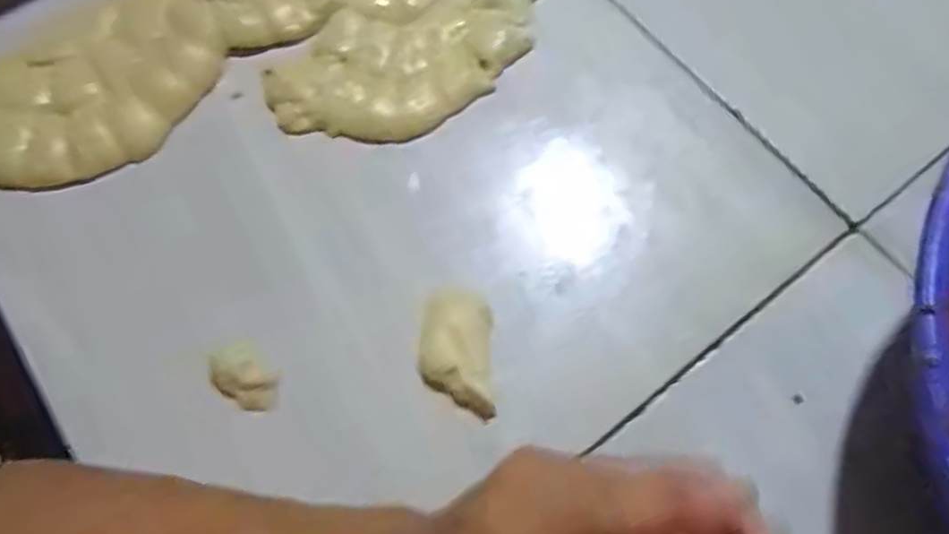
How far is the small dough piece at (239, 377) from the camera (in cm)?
45.5
